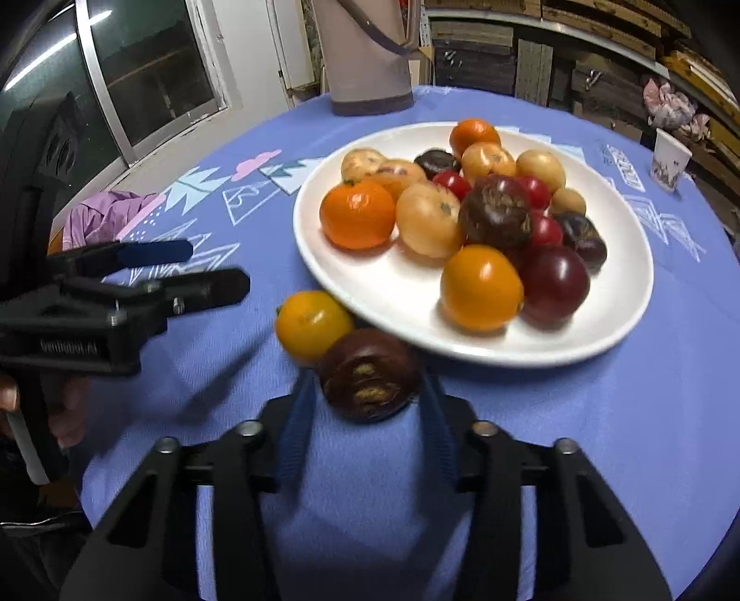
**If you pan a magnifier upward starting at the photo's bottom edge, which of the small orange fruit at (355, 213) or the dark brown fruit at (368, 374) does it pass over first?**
The dark brown fruit

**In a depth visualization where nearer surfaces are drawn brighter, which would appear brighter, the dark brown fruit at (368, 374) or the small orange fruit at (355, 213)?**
The dark brown fruit

